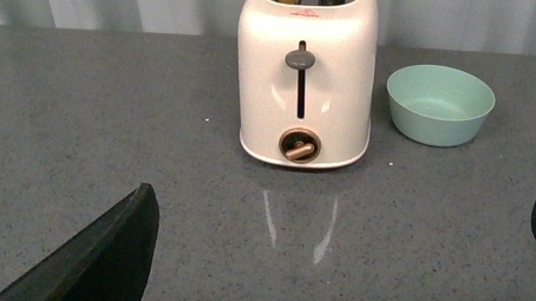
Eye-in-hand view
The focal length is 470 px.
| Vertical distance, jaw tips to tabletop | 238 millimetres. |
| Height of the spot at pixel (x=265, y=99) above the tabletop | 91 millimetres. |
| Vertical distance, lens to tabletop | 309 millimetres. |
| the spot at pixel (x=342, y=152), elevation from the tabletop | 34 millimetres. |
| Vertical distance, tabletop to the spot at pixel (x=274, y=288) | 0 millimetres. |
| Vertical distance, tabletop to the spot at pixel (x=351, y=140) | 45 millimetres. |
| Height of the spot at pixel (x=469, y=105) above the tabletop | 20 millimetres. |
